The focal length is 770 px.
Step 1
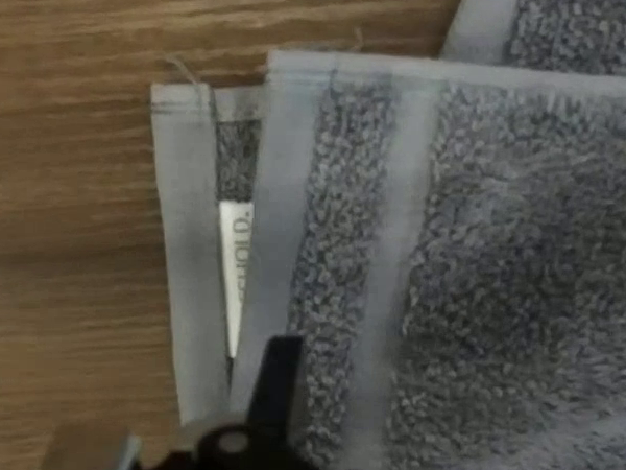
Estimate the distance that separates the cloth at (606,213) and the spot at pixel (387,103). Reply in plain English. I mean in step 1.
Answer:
About 2.3 in, straight-line.
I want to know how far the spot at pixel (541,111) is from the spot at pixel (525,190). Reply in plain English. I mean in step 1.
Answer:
About 0.7 in, straight-line.
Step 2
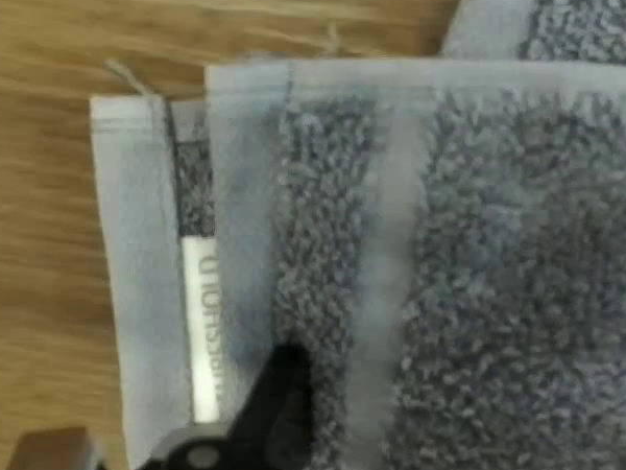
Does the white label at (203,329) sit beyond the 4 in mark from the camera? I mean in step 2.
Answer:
yes
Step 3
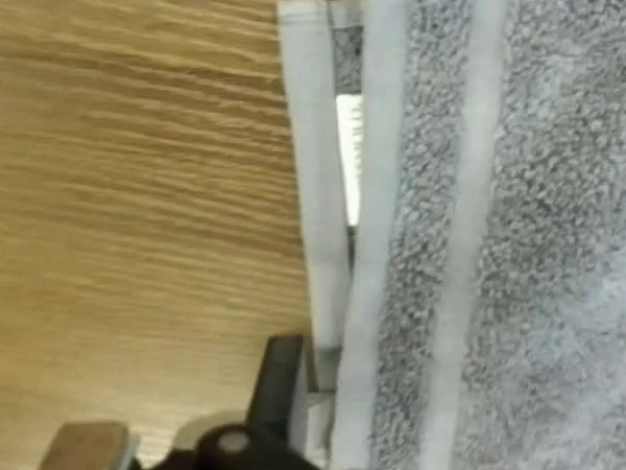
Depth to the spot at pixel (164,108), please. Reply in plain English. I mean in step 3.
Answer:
Estimated at 9.7 in.
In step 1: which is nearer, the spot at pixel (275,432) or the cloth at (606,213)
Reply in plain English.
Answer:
The closer one is the spot at pixel (275,432).
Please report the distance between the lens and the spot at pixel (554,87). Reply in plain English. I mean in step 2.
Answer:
About 5.4 in.
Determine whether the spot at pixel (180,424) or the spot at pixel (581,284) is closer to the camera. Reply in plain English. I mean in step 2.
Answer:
That's the spot at pixel (581,284).
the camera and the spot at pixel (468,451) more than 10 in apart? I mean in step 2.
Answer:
no
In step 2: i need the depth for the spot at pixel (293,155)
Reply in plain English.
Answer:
About 5.9 in.
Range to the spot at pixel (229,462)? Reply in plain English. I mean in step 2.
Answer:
About 4.3 in.
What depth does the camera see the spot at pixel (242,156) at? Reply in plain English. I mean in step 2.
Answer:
Roughly 5.9 in.
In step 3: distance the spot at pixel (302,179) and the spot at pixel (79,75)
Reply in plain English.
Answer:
Estimated: 3.0 in.
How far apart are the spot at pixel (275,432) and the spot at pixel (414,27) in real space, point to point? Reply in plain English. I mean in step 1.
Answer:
Roughly 4.2 in.
